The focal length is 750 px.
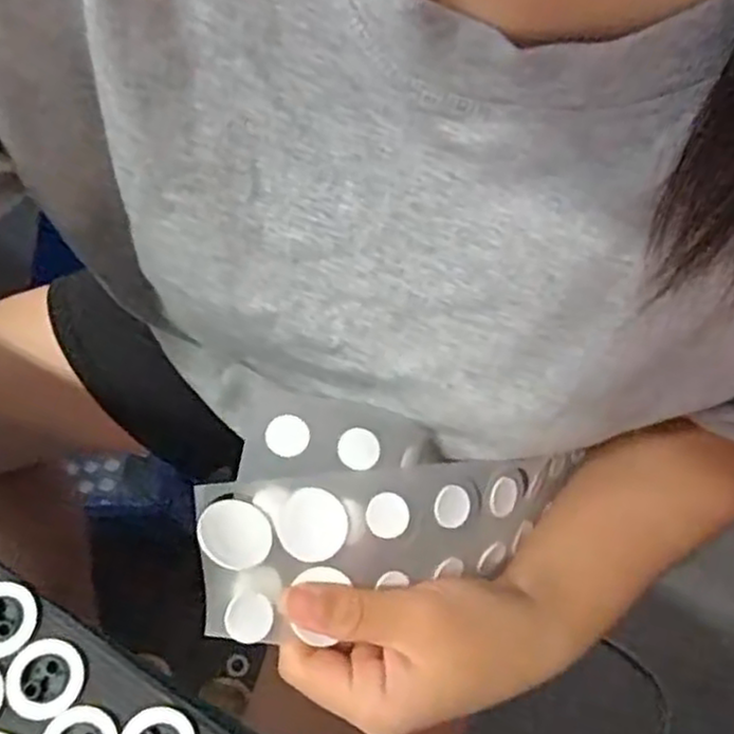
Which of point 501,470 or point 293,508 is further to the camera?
point 501,470

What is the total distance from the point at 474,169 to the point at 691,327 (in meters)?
0.091

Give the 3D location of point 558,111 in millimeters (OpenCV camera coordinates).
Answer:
(62, -82, 242)

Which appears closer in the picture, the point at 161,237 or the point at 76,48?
the point at 76,48

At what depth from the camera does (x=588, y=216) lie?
254 mm

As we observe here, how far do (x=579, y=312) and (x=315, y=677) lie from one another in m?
0.163

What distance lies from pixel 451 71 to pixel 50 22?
13.3 centimetres

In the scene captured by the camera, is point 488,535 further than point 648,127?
Yes

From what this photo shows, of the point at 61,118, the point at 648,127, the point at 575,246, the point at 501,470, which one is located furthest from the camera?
the point at 501,470

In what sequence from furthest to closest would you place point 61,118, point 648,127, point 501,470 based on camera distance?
point 501,470 → point 61,118 → point 648,127

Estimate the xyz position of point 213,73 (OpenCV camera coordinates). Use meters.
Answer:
(-0.052, -0.100, 0.256)

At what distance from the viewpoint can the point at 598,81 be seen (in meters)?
0.229

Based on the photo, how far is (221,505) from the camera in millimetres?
288

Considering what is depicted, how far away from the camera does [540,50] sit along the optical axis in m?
0.229

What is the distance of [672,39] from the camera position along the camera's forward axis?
8.26 inches

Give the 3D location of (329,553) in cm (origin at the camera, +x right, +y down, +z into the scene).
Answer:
(-1.5, 7.3, 29.4)

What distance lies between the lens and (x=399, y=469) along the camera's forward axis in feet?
1.058

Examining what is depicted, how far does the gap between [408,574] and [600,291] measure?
13.4 centimetres

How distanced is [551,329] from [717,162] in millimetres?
82

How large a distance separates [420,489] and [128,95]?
18.7cm

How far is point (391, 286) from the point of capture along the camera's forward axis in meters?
0.291

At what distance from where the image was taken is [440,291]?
28.6 centimetres

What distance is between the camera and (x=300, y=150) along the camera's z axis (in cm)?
27.3
